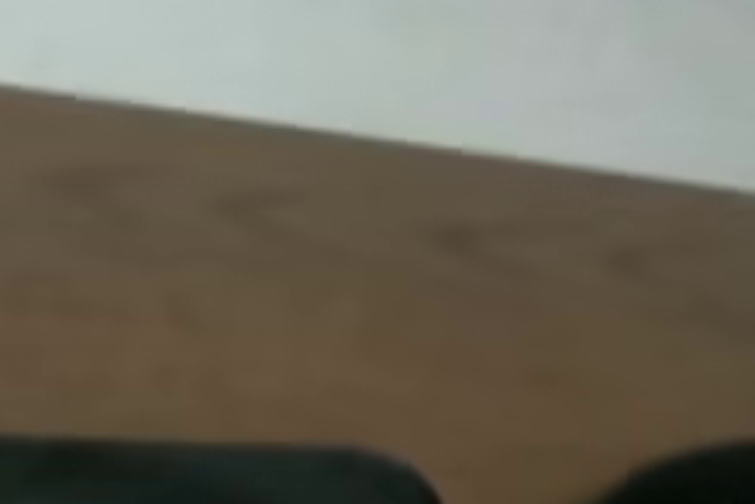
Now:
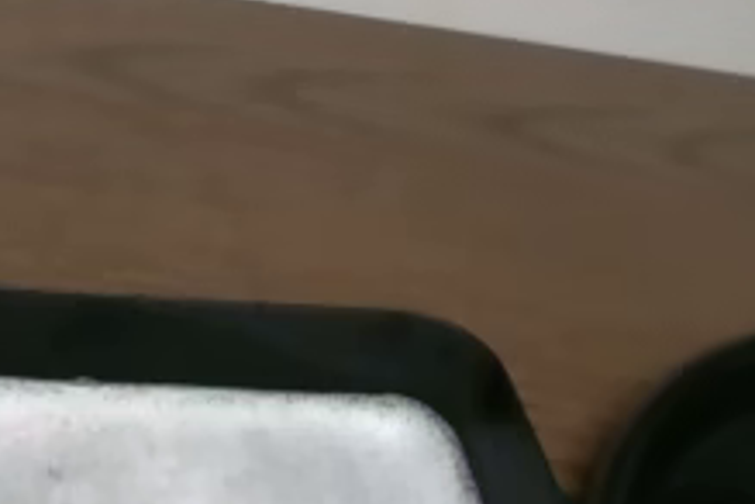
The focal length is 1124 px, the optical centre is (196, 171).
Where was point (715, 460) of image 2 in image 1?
out of view
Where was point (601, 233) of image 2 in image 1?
[544, 350]
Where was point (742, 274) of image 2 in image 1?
[675, 389]
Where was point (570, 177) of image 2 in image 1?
[517, 294]
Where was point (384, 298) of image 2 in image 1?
[339, 421]
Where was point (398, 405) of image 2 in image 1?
out of view
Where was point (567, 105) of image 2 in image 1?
[517, 219]
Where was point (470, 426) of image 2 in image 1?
out of view
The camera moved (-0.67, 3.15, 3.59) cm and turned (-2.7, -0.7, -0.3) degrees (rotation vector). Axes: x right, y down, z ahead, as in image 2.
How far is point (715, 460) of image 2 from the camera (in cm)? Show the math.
Same point in image 1: out of view, so can't triangulate
Depth by eye ≈ 34.6 cm
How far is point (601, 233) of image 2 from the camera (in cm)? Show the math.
Same point in image 1: (544, 350)
Lens distortion: small
Corrected for the turn = (544, 350) rotated by (2.7, 0.7, 0.3) degrees = (556, 298)
Shift in y = 298 - 233 = 65 px
Pixels from centre = 298 - 171 = 127 px
Depth = (focal length · move down - pixels from centre · move ahead) / shift = (1124 · 3.15 - 127 · 3.59) / 65 = (3540.6 - 455.93) / 65 = 3084.67 / 65 = 47.5 cm
